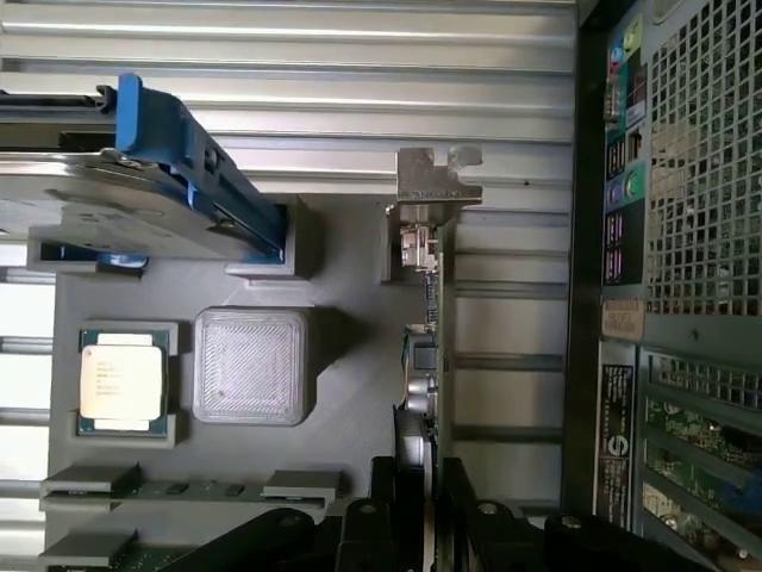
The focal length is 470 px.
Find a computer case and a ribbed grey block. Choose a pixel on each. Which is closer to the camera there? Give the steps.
Computer case: pixel (703, 180), depth ≈ 16.5 cm
Ribbed grey block: pixel (253, 366), depth ≈ 11.2 cm
Compare the depths: 11.2 < 16.5
Answer: ribbed grey block
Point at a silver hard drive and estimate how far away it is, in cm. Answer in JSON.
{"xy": [107, 203], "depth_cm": 13.4}
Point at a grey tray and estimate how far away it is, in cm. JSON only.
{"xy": [344, 274], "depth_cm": 25.5}
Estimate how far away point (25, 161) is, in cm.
10.6
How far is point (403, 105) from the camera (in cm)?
26.4
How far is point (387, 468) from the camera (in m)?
0.122
